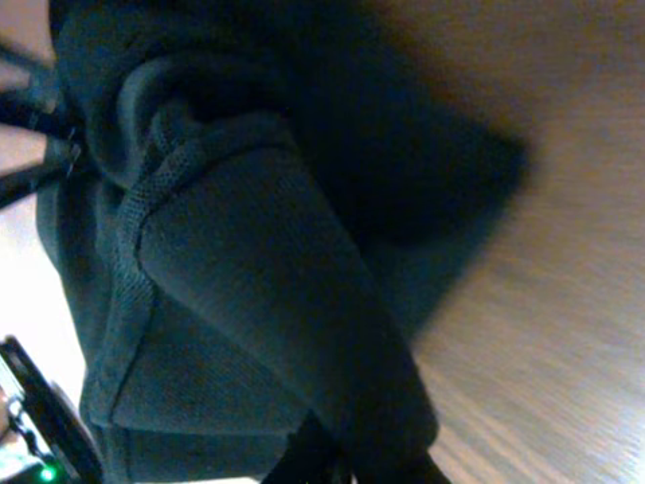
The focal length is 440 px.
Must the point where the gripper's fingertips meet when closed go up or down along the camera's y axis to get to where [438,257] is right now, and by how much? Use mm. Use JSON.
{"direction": "up", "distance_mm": 29}

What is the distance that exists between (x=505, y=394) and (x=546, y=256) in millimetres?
51

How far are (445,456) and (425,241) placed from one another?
0.282 feet

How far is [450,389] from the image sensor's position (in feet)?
0.516

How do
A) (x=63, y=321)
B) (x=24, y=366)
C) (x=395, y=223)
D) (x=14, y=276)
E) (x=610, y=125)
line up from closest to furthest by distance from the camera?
(x=610, y=125) < (x=395, y=223) < (x=63, y=321) < (x=14, y=276) < (x=24, y=366)

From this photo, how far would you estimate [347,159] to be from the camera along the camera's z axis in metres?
0.161

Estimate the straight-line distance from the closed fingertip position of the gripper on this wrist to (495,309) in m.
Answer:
0.067

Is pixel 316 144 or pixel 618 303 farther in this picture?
pixel 316 144

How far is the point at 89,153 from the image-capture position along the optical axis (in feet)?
0.597

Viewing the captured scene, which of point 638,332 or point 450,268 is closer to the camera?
point 638,332

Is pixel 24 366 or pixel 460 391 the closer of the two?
pixel 460 391

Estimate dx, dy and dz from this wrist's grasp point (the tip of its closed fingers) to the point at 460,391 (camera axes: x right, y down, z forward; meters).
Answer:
(0.043, 0.020, 0.060)

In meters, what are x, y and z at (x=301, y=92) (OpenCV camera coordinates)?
(-0.007, -0.056, 0.164)

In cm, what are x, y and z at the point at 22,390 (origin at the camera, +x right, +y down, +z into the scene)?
(-33.5, 16.6, 51.1)

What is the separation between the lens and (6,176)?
173 mm

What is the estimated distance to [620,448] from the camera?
0.122 m

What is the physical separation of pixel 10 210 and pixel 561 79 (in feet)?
1.622

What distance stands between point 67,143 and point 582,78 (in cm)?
18.3

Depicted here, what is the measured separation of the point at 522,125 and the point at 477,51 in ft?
0.084

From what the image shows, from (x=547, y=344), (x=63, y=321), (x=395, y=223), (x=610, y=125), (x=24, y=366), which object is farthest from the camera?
(x=24, y=366)

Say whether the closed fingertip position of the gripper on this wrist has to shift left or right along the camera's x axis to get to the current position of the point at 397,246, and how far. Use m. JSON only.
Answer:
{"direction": "right", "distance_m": 0.020}

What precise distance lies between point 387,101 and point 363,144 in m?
0.017

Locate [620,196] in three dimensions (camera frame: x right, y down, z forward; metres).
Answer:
(0.079, -0.012, 0.109)

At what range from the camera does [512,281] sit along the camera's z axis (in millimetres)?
133

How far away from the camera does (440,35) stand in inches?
5.13

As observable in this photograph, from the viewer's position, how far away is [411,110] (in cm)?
14.2

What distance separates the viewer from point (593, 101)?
10.8cm
